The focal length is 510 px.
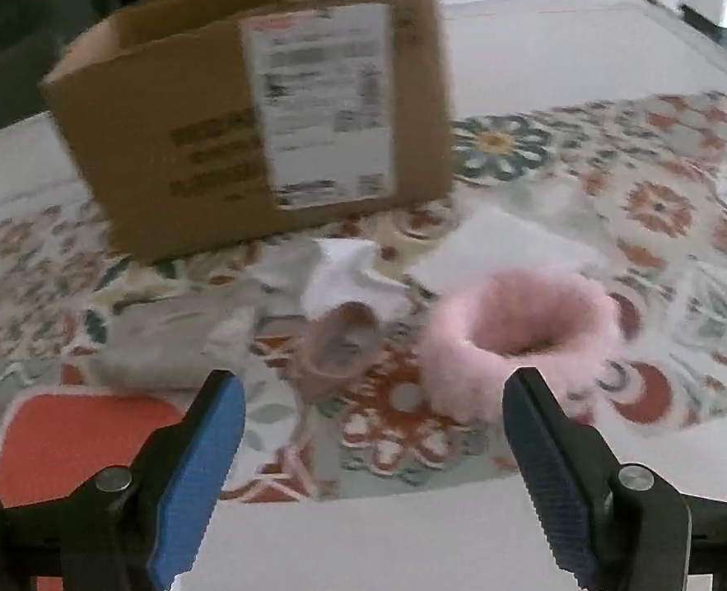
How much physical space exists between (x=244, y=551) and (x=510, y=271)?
0.175m

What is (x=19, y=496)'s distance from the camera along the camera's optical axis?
0.756 feet

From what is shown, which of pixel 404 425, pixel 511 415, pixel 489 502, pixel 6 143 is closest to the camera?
pixel 511 415

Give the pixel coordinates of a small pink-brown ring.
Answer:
[340,340]

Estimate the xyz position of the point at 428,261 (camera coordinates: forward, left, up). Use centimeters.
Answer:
(29.2, -3.8, 2.0)

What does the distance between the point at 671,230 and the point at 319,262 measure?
0.718ft

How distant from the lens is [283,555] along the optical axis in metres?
0.203

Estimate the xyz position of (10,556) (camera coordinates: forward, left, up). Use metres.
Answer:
(0.061, 0.059, -0.046)

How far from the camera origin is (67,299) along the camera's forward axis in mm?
340

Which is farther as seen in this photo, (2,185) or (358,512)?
(2,185)

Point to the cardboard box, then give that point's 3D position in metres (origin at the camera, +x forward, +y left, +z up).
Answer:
(266,97), at (0.259, 0.054, 0.107)

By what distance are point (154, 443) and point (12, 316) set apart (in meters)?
0.349

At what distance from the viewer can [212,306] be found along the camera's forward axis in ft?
0.939

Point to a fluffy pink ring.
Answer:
[517,340]

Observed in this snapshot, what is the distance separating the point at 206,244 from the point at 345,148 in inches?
4.64

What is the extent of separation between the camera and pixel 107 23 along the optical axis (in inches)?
12.70

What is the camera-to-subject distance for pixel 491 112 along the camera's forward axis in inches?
15.56

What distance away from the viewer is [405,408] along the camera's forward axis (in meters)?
0.240

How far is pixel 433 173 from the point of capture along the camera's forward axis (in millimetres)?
315

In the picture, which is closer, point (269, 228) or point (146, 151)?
point (146, 151)
